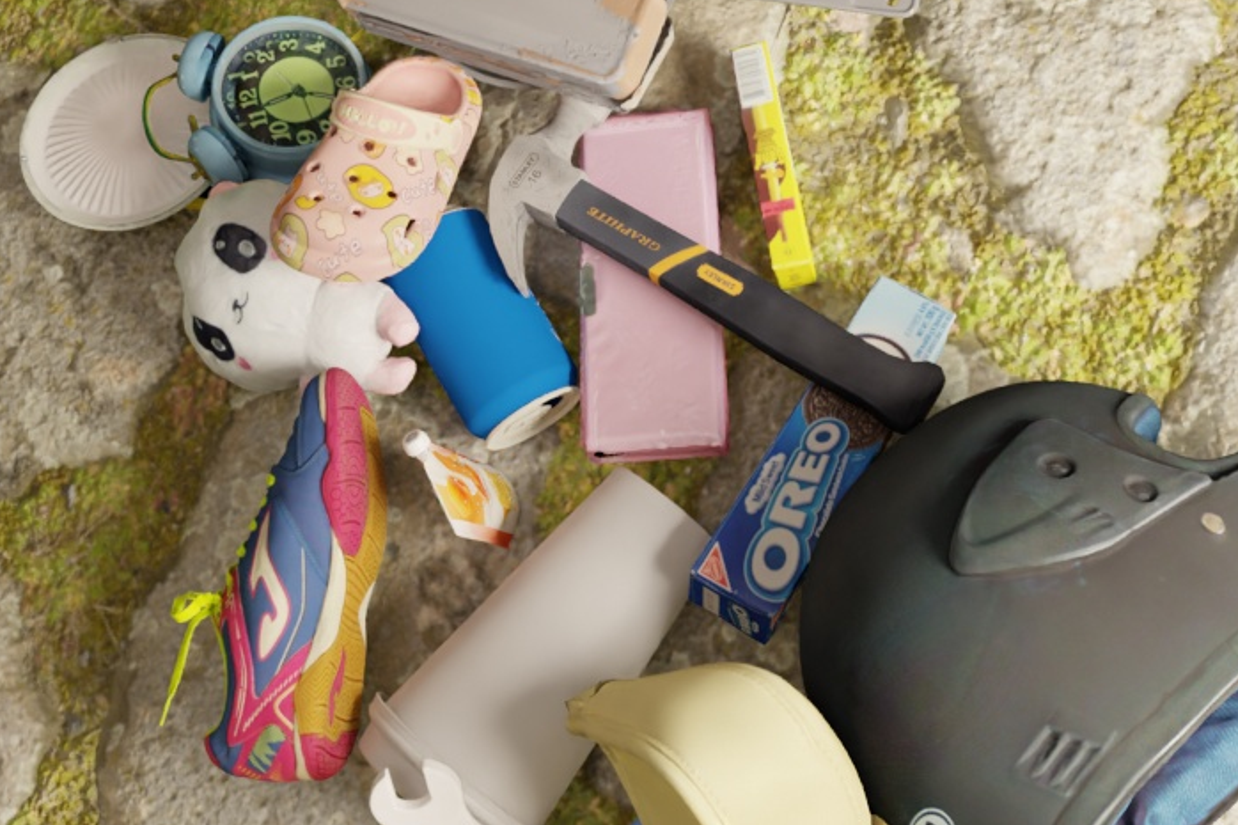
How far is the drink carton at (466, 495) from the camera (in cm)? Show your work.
Edges: (424, 431), (494, 545)
Physical span parallel to the image plane: about 8.2 cm
Apparent span = sqrt((494 - 424)^2 + (545 - 431)^2) = 134 px
Focal length: about 1630 px
Distance from the camera = focal length * physical span / apparent span = 1630 * 8.2 / 134 = 99.7 cm
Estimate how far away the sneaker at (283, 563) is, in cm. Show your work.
Edges: (330, 370), (267, 782)
Physical span parallel to the image plane: about 24.6 cm
Apparent span = sqrt((330 - 267)^2 + (782 - 370)^2) = 417 px
Distance from the camera = focal length * physical span / apparent span = 1630 * 24.6 / 417 = 96.2 cm
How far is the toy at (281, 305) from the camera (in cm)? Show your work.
Edges: (208, 194), (407, 388)
Physical span parallel to the image plane: about 17.7 cm
Apparent span = sqrt((407 - 208)^2 + (388 - 194)^2) = 278 px
Distance from the camera = focal length * physical span / apparent span = 1630 * 17.7 / 278 = 103.8 cm
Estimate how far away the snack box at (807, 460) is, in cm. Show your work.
Edges: (918, 293), (721, 620)
Physical span parallel to the image plane: about 22.6 cm
Apparent span = sqrt((918 - 721)^2 + (620 - 293)^2) = 382 px
Distance from the camera = focal length * physical span / apparent span = 1630 * 22.6 / 382 = 96.4 cm
